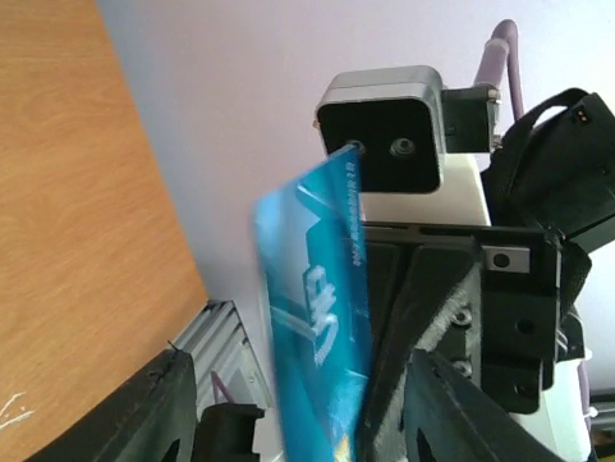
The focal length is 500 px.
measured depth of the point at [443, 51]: 25.6 in
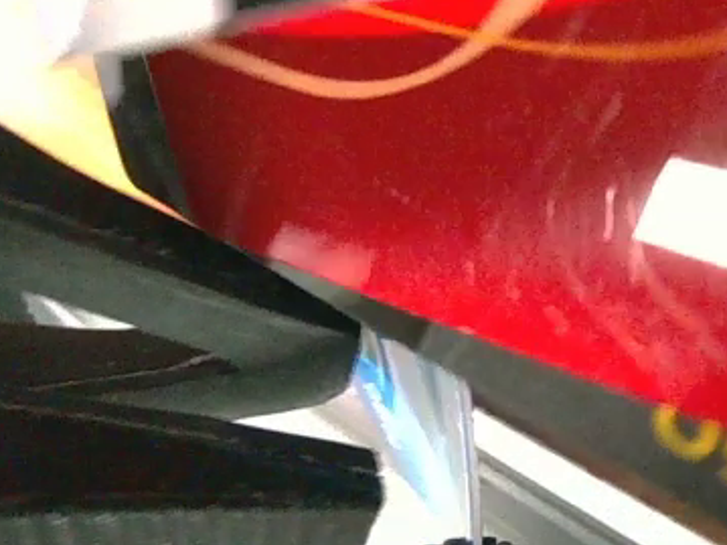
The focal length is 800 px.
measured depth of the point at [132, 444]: 2.7 in
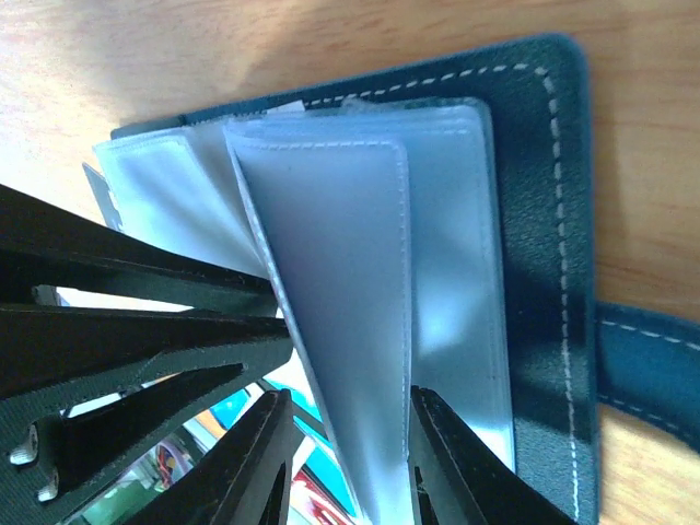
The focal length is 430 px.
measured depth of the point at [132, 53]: 4.9 in
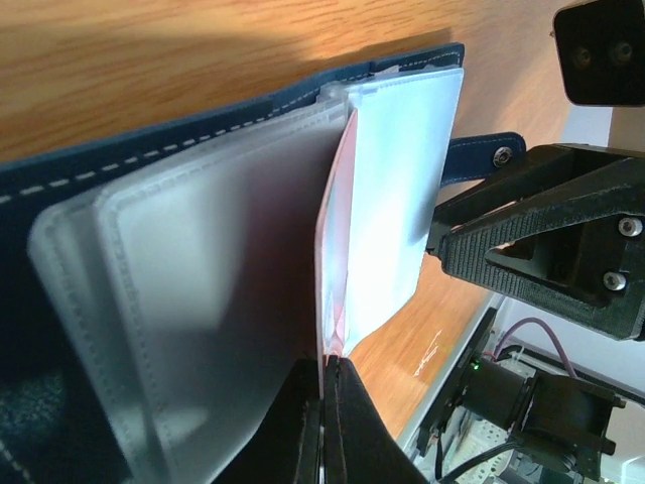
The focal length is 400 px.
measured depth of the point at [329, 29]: 3.4 in
